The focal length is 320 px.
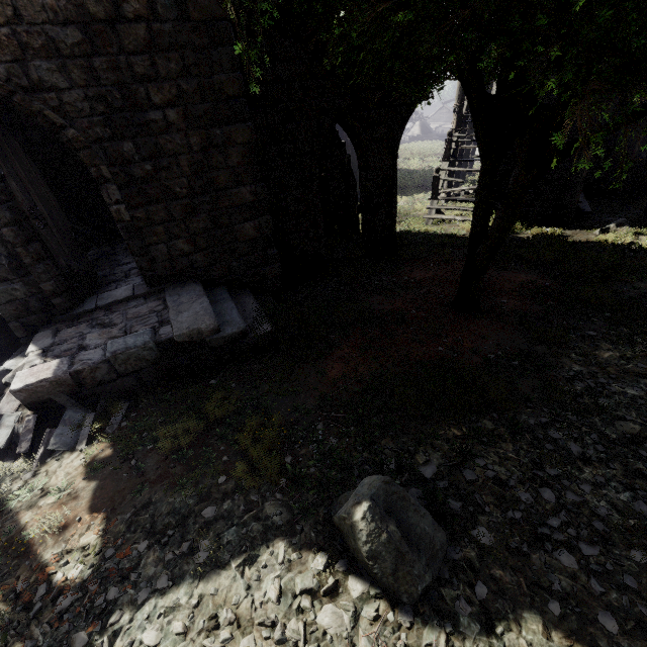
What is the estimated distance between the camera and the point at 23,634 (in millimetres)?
3189

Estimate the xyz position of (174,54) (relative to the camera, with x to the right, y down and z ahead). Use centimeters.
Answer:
(-277, -501, 601)

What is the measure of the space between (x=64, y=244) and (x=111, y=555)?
22.0ft

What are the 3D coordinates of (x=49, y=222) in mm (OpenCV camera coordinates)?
(-5906, -2164, 6961)

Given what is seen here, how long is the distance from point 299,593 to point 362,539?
37.1 inches

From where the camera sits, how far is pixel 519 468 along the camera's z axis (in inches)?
160

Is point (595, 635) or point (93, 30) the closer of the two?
point (595, 635)

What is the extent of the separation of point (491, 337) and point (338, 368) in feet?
10.5

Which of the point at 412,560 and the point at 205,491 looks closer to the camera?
the point at 412,560

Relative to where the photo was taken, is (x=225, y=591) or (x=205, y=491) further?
(x=205, y=491)

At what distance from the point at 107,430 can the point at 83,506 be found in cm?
141

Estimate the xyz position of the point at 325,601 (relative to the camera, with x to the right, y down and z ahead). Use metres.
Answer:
(0.01, 2.68, 3.12)

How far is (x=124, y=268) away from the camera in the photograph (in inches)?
366

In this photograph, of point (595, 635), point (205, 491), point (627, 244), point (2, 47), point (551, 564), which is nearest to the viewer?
point (595, 635)

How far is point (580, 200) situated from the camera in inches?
482

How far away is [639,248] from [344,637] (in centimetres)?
1187

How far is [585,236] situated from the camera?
10.7m

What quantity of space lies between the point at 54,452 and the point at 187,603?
3.69 m

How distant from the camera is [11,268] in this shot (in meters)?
6.41

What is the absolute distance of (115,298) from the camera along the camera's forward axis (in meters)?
7.51

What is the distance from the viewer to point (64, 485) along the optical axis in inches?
182

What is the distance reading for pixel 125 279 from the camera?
28.3 feet

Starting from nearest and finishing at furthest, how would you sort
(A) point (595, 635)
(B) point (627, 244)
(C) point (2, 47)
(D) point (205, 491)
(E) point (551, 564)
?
(A) point (595, 635) < (E) point (551, 564) < (D) point (205, 491) < (C) point (2, 47) < (B) point (627, 244)
